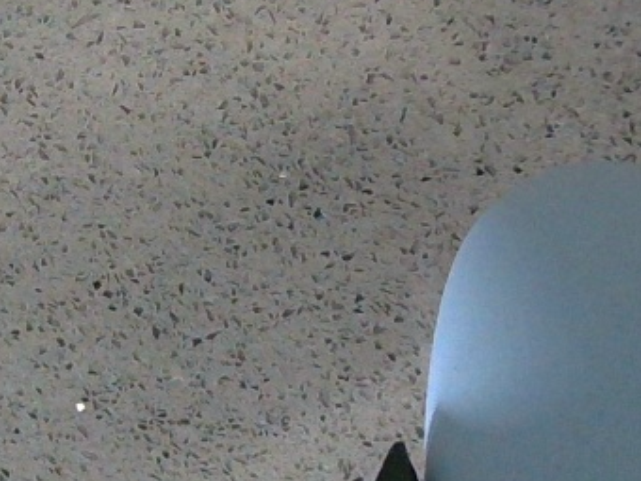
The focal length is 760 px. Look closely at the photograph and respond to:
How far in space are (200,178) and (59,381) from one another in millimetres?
73

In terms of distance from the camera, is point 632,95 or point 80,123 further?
point 80,123

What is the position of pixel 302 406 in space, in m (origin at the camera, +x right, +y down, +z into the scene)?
(-0.005, 0.047, 0.211)

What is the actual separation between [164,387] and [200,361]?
1.3 cm

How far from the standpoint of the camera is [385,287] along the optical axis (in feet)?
0.68

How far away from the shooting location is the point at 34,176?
22.2 centimetres

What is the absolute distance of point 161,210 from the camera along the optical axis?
217 millimetres

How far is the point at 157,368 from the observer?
0.22 metres

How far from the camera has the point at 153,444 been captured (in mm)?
217

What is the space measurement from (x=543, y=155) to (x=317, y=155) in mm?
61

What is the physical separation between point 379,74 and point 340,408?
0.09 meters

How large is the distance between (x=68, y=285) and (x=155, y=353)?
0.105 feet

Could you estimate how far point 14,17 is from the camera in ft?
0.73

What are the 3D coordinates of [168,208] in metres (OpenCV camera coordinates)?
(-0.043, -0.009, 0.217)

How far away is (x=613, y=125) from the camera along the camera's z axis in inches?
7.88

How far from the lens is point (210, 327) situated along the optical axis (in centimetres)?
21.5

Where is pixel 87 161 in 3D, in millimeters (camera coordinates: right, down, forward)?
(-66, -22, 220)

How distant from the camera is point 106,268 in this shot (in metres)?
0.22

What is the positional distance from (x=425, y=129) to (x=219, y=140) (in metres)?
0.06

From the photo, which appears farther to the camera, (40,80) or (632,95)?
(40,80)
